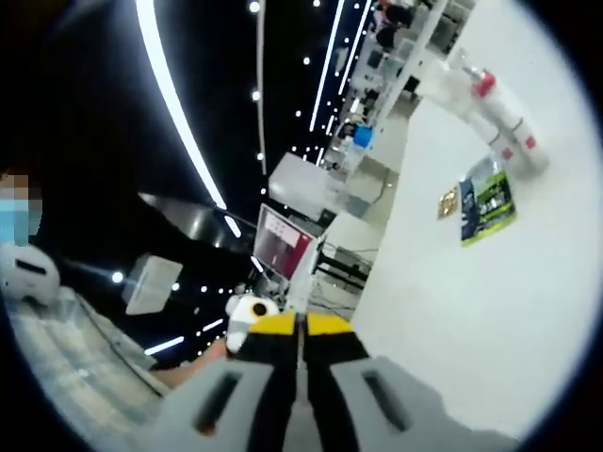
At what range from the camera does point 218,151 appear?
2.956 metres

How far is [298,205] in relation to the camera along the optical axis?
5241mm

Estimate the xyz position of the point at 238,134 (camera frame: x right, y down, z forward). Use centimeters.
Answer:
(-114.5, -164.4, 320.1)

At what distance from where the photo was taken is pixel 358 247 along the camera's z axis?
82.12 inches

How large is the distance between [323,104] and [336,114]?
490 millimetres

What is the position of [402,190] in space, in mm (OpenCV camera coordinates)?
(356, -119, 625)

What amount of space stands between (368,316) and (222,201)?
3.351m

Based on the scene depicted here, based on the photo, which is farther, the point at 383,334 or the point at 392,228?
the point at 392,228

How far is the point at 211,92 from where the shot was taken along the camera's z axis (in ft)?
6.761

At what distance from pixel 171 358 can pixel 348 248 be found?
512.1 centimetres

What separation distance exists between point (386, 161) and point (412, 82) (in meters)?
1.438

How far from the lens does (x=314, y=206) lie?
4.932 meters

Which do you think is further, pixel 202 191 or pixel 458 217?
pixel 202 191

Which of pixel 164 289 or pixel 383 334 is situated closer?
pixel 383 334

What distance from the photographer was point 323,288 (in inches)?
71.22

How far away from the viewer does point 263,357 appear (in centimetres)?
6.1

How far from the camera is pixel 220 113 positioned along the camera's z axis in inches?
97.34
